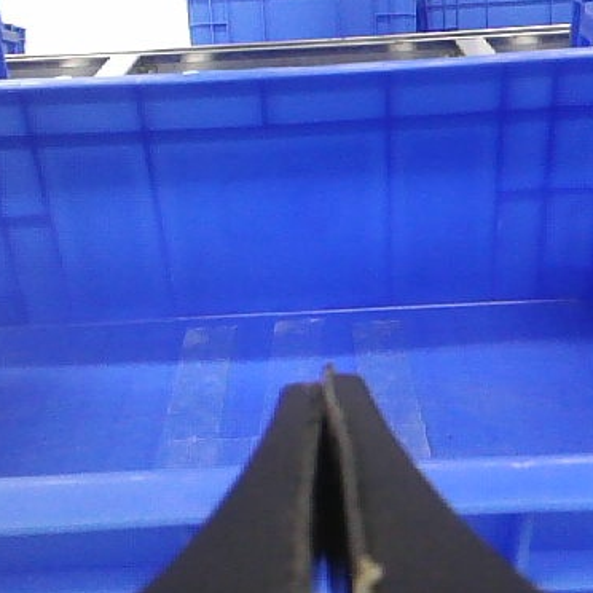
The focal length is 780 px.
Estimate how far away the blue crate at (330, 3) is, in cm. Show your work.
Physical size: about 42.8 cm
Edge pixels: (188, 12), (414, 0)
Size in the image = sqrt((414 - 188)^2 + (12 - 0)^2) = 226 px
Depth = focal length * physical size / size in the image = 780 * 42.8 / 226 = 147.7 cm
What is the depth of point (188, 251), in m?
0.481
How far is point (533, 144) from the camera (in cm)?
45.4
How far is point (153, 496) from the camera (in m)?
0.168
